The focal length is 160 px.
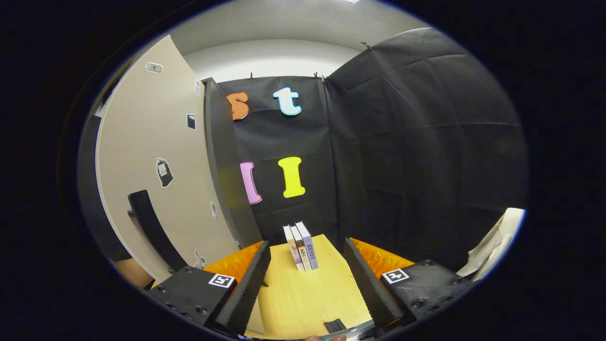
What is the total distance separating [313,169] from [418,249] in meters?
0.907

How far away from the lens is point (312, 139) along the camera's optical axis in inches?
42.81

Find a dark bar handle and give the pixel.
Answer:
(151,227)

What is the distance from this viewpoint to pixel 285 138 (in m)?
1.031

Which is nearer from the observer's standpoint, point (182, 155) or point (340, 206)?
point (182, 155)

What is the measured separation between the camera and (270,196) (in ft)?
3.320

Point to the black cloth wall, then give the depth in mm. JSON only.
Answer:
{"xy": [402, 142], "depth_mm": 576}

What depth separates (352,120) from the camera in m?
0.876

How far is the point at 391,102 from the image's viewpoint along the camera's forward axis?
0.567m

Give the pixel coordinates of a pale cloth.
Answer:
(497, 241)

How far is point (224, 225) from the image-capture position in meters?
0.355

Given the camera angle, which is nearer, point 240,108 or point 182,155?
point 182,155

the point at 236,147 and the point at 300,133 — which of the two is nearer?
the point at 236,147

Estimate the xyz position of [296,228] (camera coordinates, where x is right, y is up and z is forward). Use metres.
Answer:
(-0.033, -0.276, 0.649)

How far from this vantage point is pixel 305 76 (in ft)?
3.542

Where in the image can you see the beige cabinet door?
(156,161)

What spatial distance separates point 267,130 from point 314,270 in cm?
98.0

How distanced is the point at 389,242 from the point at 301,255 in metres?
0.531

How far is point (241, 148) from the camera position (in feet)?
3.003

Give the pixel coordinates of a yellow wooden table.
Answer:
(303, 293)

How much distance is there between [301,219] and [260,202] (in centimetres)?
34.5

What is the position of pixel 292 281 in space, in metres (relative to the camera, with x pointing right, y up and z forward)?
(-0.050, -0.520, 0.501)
